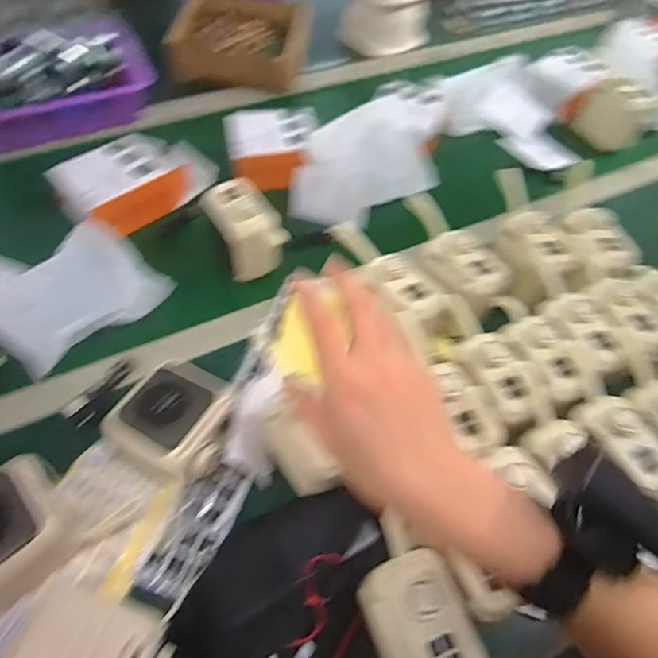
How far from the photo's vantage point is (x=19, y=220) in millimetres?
740

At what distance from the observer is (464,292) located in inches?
20.34

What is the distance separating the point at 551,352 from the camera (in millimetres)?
462

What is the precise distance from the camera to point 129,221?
62.1cm

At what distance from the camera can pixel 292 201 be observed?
665mm

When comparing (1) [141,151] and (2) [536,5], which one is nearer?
(1) [141,151]

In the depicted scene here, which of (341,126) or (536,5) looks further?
(536,5)

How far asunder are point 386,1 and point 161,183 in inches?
24.02

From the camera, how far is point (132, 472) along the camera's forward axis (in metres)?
0.45

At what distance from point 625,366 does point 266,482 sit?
0.36 metres

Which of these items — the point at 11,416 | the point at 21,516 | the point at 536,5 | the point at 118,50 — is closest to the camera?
the point at 21,516

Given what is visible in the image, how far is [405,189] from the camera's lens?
68.0 centimetres

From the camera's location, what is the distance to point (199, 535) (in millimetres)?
426

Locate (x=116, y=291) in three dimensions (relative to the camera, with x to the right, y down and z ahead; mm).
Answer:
(-231, -41, 532)

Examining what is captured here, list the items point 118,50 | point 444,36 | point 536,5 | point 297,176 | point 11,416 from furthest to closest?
1. point 536,5
2. point 444,36
3. point 118,50
4. point 297,176
5. point 11,416

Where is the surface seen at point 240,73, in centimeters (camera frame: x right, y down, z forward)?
(-15.4, -44.3, 85.1)

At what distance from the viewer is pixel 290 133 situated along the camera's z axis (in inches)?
27.42

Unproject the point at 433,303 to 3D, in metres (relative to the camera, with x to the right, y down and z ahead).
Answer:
(0.103, -0.025, 0.485)

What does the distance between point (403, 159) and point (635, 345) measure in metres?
0.39

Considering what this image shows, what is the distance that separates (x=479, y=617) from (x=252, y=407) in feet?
0.82

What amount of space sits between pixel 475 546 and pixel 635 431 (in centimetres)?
24.7

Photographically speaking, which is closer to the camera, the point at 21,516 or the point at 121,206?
the point at 21,516
